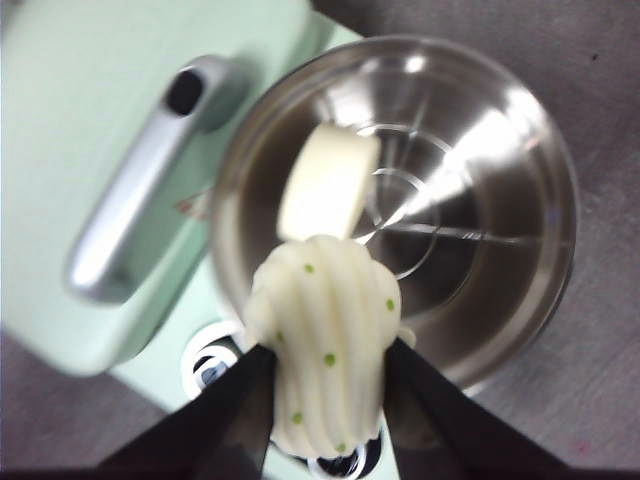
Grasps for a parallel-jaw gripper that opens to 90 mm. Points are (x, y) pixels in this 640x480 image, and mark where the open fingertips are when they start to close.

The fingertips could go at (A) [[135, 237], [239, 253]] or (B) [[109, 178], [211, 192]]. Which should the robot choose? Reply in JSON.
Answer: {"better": "B", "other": "finger_hits_object"}

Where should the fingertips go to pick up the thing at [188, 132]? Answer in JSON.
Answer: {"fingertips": [[117, 160], [208, 201]]}

